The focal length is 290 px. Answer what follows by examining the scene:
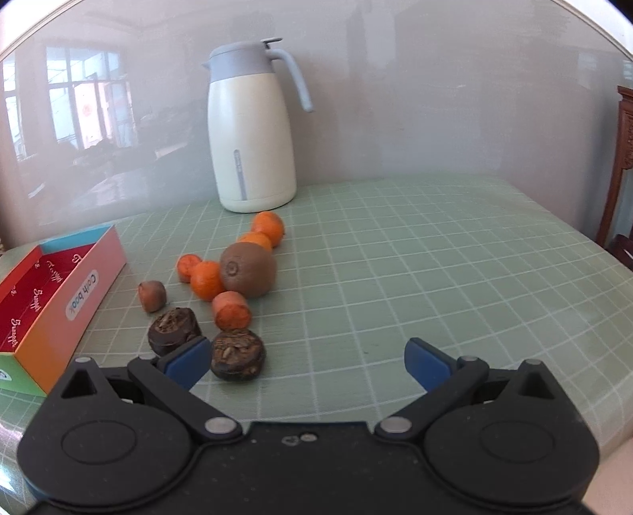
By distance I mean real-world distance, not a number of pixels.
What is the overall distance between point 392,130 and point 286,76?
22.2cm

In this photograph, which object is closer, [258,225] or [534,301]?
[534,301]

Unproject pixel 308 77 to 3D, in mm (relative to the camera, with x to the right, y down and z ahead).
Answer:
(-12, -322, 461)

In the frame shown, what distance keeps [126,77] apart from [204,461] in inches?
24.97

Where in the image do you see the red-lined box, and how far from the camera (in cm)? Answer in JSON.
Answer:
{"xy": [57, 294], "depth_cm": 19.4}

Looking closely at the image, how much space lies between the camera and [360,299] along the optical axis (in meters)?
0.258

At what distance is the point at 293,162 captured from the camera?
1.497 feet

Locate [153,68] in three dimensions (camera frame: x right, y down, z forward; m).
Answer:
(-0.300, -0.359, 0.410)

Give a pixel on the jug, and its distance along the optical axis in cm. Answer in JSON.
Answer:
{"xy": [252, 130], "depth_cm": 38.6}

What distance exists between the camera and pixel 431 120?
0.516 m

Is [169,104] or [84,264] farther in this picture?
[169,104]

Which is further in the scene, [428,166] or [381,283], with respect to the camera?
[428,166]

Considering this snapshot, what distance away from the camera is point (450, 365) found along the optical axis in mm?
89

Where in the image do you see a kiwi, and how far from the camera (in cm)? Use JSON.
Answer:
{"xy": [248, 270], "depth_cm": 23.5}

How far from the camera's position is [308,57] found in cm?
44.3

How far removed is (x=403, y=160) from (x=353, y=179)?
111mm

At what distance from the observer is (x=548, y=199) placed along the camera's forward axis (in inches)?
24.44

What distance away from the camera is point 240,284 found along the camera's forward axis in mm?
235

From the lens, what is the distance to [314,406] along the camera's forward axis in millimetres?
170

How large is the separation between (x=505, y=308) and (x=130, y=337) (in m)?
0.343
